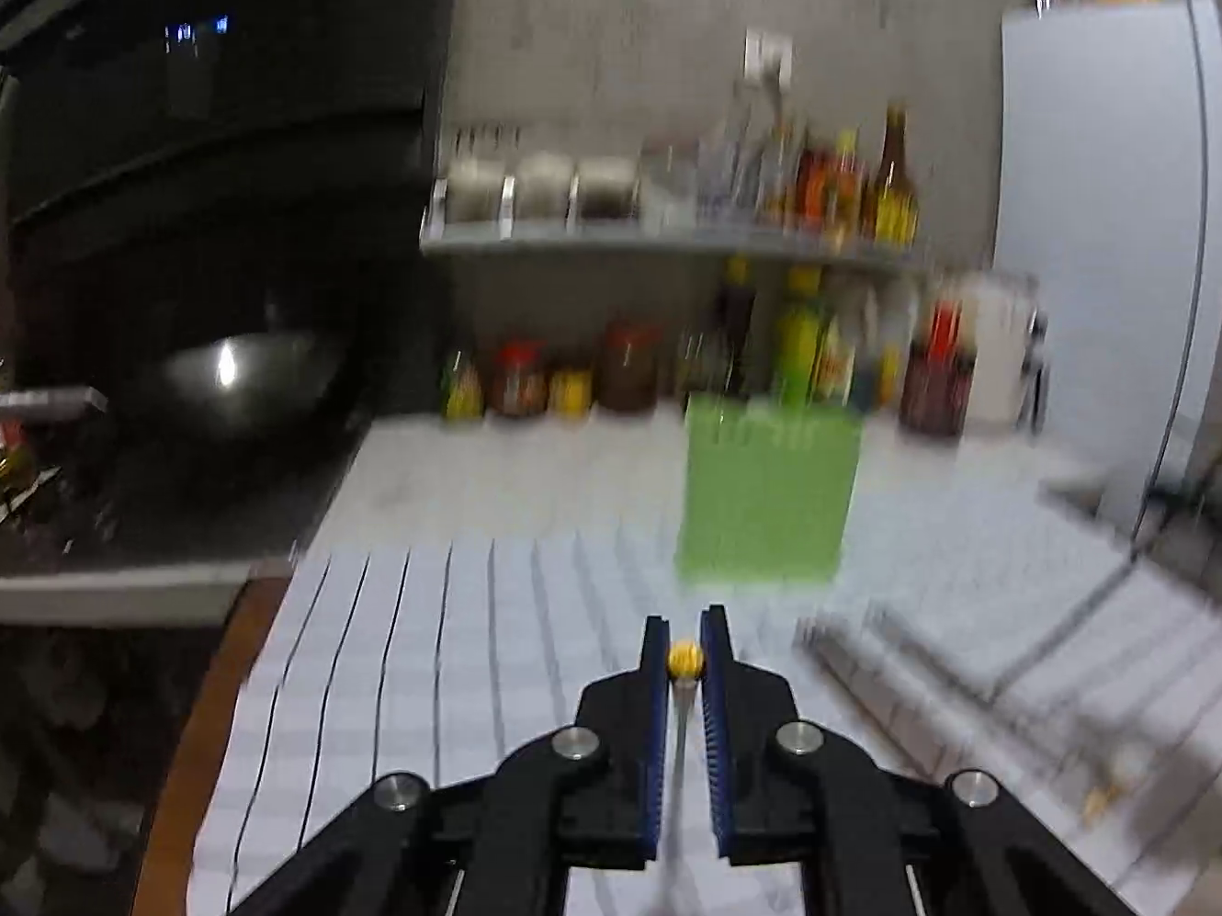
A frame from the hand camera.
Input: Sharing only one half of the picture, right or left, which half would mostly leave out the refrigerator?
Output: left
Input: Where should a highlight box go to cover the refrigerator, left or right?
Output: right
